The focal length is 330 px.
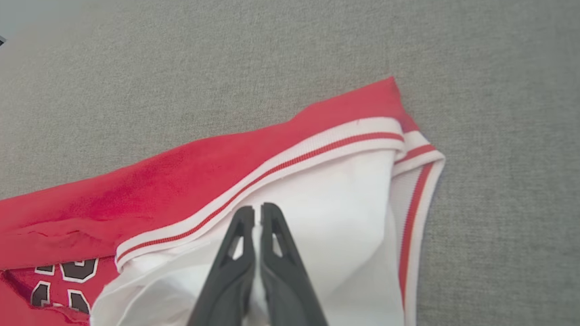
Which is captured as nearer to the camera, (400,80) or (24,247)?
(400,80)

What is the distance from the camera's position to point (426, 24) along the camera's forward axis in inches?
7.07

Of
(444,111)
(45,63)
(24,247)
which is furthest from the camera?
(45,63)

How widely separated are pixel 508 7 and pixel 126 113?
0.25 meters

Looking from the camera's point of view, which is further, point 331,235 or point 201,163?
point 201,163

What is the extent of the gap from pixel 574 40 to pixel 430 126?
6.9 centimetres

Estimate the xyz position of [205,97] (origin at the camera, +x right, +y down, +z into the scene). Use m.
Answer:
(-0.057, -0.045, 0.223)

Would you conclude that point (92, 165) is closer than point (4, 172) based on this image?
Yes

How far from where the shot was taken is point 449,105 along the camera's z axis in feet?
0.52

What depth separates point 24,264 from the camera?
8.87 inches

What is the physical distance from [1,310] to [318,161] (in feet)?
0.92

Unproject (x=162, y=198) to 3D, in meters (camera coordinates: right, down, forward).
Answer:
(-0.078, 0.022, 0.200)

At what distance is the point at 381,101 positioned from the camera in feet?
0.51

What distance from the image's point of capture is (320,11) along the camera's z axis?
0.21 m

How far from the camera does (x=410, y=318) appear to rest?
0.13m

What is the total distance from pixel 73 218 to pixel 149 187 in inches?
2.75

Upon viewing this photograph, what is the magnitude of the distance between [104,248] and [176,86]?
0.401 feet

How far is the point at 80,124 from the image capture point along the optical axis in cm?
27.8

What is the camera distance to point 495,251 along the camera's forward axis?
133 mm

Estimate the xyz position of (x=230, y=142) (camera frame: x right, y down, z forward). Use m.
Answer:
(-0.035, -0.012, 0.195)

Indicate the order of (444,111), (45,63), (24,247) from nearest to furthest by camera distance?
(444,111) → (24,247) → (45,63)

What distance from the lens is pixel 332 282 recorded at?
12.4 centimetres

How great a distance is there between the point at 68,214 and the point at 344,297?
0.672 ft
